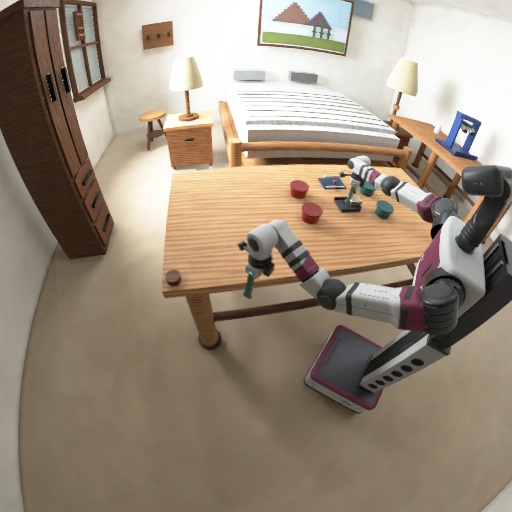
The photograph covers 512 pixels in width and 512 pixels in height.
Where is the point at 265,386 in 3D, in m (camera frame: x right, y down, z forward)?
(0.057, 0.778, 1.383)

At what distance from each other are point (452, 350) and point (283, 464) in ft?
5.00

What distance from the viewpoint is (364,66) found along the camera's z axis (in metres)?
3.33

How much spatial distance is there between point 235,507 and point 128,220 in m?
2.44

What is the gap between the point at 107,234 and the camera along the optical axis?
6.472ft

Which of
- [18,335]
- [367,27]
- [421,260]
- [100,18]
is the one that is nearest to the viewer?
[421,260]

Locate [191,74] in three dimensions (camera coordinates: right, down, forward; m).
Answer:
(-0.647, -1.821, 2.051)

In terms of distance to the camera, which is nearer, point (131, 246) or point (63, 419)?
point (63, 419)

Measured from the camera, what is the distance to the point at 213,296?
1770 mm

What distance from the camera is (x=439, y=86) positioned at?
266.6 cm

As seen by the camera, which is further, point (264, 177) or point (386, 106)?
point (386, 106)

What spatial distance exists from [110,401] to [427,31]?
6.07 m

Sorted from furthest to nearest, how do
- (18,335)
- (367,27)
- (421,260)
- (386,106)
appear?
(386,106) > (367,27) > (18,335) > (421,260)

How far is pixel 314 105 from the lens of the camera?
2480mm

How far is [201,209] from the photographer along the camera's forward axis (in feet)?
4.07

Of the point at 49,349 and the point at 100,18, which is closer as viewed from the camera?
the point at 49,349

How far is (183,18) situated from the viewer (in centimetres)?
240.4

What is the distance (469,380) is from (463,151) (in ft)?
8.58

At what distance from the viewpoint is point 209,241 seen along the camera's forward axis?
1.10 metres

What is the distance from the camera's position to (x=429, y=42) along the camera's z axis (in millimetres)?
2432

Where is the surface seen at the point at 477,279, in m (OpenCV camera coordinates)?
(0.537, 0.057, 0.452)

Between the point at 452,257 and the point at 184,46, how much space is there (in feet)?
13.55

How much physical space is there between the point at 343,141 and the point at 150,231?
6.558 ft
